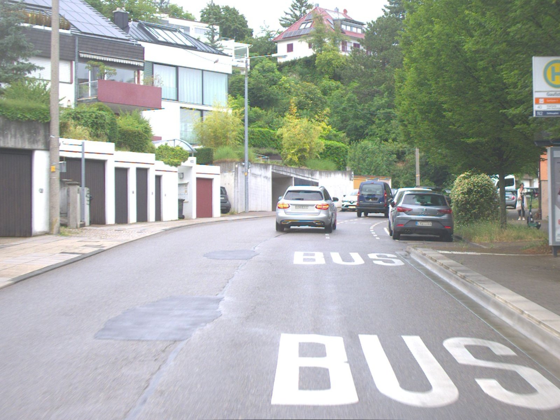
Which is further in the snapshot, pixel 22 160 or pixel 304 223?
pixel 304 223

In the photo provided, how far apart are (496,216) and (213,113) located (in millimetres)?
34556

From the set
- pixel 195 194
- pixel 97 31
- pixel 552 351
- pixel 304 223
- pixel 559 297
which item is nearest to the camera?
pixel 552 351

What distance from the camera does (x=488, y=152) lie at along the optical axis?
34.6m

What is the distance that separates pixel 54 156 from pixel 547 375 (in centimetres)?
2395

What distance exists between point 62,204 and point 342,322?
19731mm

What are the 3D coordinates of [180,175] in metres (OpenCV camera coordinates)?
(-4.47, -1.54, 53.74)

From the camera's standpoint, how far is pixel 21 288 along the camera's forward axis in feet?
56.1

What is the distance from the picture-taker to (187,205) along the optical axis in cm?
5397

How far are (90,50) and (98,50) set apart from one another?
0.53 meters

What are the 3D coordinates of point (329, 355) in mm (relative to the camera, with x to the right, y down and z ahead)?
(456, 1334, 11091)

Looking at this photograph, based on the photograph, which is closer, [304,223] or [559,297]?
[559,297]

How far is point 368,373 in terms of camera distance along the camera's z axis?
1002cm

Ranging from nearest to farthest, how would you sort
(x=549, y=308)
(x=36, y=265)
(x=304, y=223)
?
(x=549, y=308)
(x=36, y=265)
(x=304, y=223)

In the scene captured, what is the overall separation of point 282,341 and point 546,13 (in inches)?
364

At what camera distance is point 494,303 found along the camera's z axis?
15.7 meters

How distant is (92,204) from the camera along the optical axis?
37724mm

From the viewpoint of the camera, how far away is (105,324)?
13.2 meters

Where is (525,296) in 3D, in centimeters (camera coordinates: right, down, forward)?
(310, 108, 1512)

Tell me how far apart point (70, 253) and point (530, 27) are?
968cm

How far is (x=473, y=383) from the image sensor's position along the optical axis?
31.3 ft

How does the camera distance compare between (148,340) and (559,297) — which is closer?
(148,340)

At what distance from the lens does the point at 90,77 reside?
229 feet
